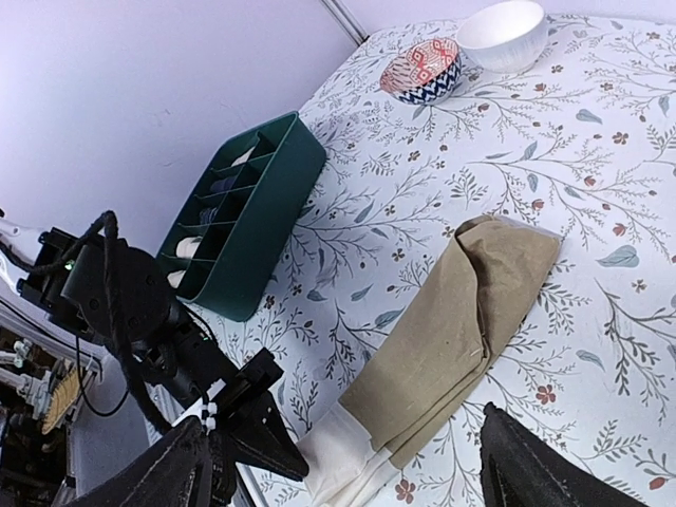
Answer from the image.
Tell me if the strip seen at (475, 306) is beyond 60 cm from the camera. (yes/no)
No.
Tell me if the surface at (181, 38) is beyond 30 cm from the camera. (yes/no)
Yes.
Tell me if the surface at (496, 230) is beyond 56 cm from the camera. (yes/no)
No.
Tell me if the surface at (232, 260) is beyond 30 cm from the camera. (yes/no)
Yes.
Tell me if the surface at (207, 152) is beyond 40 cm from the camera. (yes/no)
Yes.
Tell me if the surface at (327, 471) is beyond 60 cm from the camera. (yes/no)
No.
